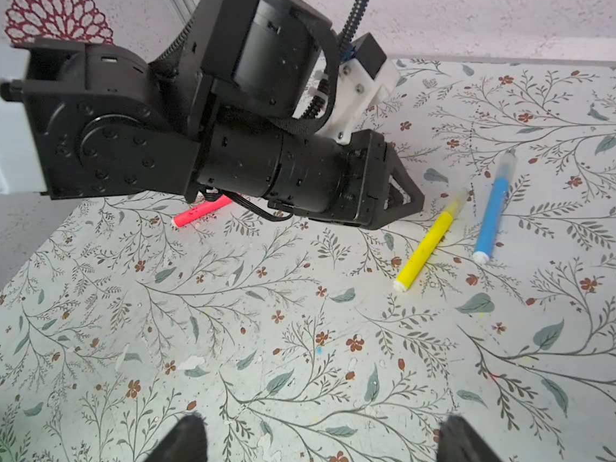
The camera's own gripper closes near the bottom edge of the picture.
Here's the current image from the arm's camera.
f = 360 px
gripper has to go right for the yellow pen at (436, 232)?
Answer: yep
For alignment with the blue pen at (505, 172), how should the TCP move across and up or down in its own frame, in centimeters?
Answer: In gripper coordinates, pointing the fingers straight at the blue pen at (505, 172) calls for a shift of 20.9 cm to the right and 4.2 cm down.
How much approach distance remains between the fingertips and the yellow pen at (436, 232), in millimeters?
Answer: In the gripper's forward direction, the gap from the tips to the yellow pen at (436, 232) measures 281 mm.
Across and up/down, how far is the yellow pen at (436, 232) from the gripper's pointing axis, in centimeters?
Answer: The sideways and vertical offset from the gripper's axis to the yellow pen at (436, 232) is 12.5 cm to the right and 8.9 cm down.
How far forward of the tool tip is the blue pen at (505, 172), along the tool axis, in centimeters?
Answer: Projected onto the approach axis, the distance from the fingertips to the blue pen at (505, 172) comes to 32.7 cm.
